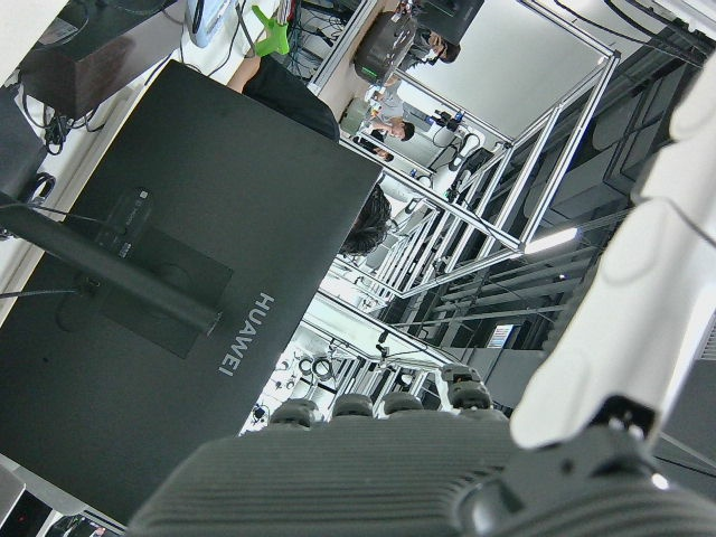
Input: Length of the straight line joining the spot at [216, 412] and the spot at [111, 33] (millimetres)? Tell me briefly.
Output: It comes to 450 mm.
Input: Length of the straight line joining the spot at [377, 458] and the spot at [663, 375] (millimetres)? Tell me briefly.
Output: It comes to 53 mm.
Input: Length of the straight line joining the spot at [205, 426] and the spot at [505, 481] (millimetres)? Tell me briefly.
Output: It comes to 577 mm.
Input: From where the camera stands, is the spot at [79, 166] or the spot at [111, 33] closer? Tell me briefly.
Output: The spot at [111, 33] is closer.
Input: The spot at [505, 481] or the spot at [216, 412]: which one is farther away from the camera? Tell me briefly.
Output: The spot at [216, 412] sits farther back.
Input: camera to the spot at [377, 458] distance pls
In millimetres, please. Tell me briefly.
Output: Maybe 102 mm.
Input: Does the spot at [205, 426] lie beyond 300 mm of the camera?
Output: Yes.
